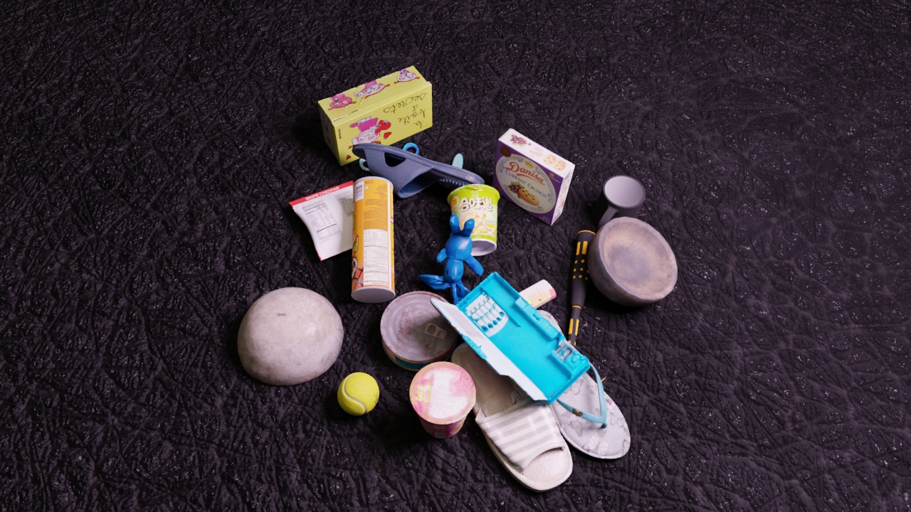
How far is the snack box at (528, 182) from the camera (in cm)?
122.7
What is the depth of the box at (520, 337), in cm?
103.4
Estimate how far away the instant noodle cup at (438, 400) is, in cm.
100.2
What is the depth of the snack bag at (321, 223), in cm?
122.7
